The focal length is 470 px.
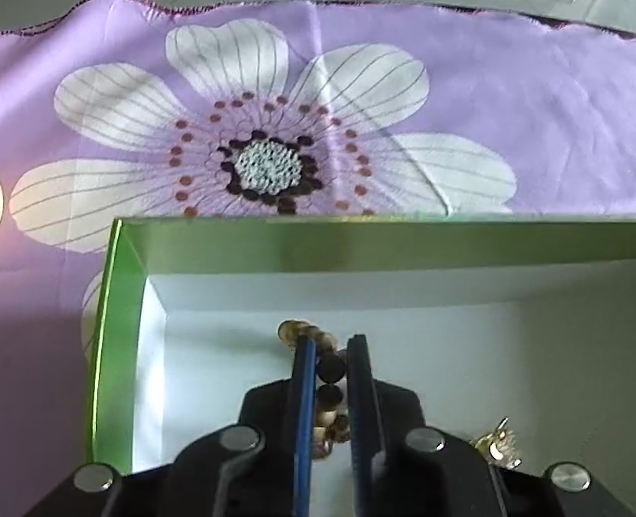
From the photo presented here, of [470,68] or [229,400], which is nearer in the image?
[229,400]

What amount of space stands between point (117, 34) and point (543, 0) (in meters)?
1.434

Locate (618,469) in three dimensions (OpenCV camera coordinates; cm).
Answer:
(13.6, 10.0, 16.8)

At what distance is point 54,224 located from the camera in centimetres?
19.9

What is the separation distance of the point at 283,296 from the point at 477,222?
76 millimetres

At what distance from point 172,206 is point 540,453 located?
0.198 meters

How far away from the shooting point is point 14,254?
189 mm

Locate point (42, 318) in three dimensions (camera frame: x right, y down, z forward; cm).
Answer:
(-11.9, 2.7, 17.8)

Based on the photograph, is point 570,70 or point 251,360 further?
point 570,70

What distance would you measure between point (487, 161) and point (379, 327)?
0.392 ft

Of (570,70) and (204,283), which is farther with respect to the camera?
(570,70)

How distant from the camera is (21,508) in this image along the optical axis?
140mm

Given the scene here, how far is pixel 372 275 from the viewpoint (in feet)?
0.536

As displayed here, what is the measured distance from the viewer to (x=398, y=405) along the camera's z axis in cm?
9.3

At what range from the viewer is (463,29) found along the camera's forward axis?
0.304 m

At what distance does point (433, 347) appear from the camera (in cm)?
19.0

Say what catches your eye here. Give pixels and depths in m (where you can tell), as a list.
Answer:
- flowered purple cloth (558,126): 0.268 m
- brown bead bracelet (330,371)

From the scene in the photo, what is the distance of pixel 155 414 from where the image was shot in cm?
15.4
